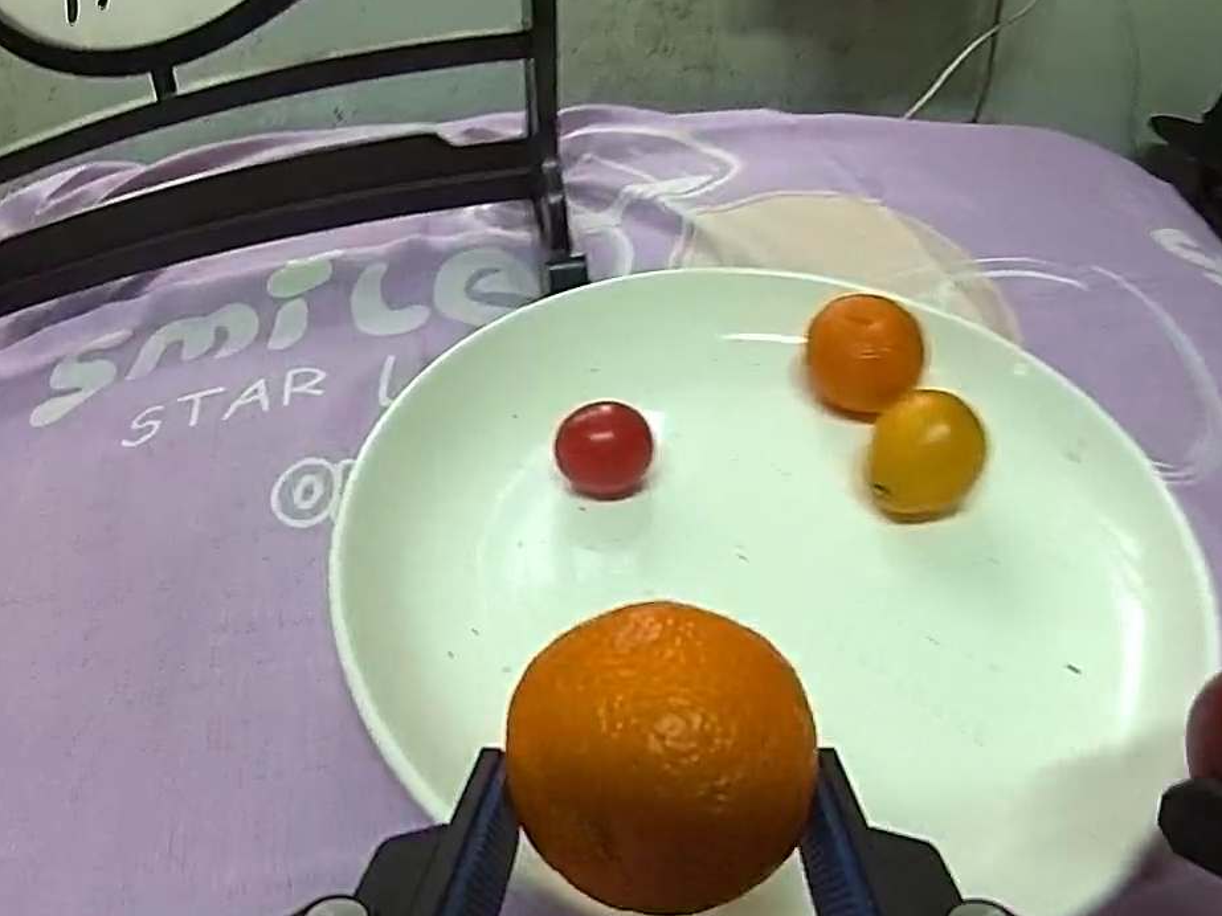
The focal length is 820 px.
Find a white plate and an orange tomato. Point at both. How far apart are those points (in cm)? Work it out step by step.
White plate: pixel (1002, 666), depth ≈ 21.7 cm
Orange tomato: pixel (930, 438), depth ≈ 23.5 cm
Difference in the image plane ≈ 6.9 cm
Depth difference = 23.5 - 21.7 = 1.8 cm
Straight-line distance = sqrt(difference in the image plane^2 + depth difference^2) = sqrt(6.9^2 + 1.8^2) = 7.1 cm
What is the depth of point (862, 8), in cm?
83.2
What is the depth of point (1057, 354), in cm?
31.1
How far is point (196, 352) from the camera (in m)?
0.303
